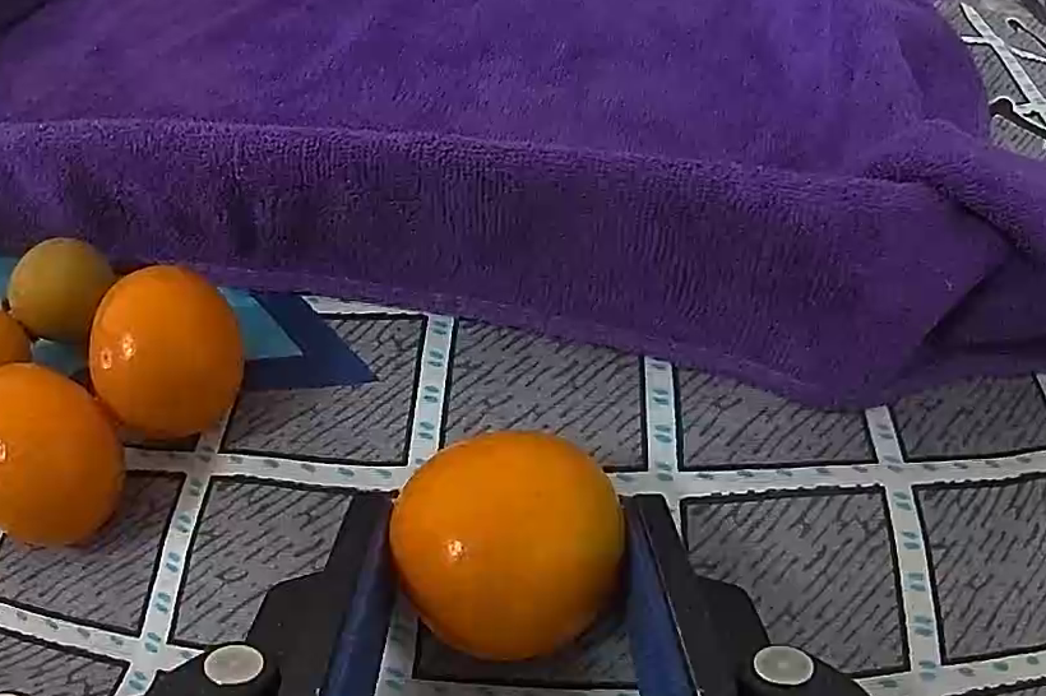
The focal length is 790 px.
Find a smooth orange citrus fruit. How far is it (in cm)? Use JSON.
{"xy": [509, 533], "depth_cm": 9.7}
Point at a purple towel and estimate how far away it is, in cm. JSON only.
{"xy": [666, 102], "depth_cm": 19.5}
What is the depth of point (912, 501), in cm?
12.2
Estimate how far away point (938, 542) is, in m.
0.117
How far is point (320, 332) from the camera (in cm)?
15.7
